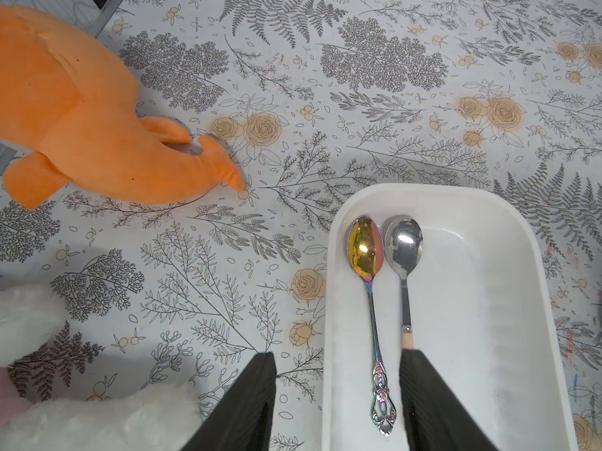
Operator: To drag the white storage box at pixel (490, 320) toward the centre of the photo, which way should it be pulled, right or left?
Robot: left
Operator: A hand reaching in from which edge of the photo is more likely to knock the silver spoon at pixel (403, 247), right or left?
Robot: right
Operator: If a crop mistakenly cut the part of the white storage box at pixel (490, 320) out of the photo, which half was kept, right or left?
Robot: left
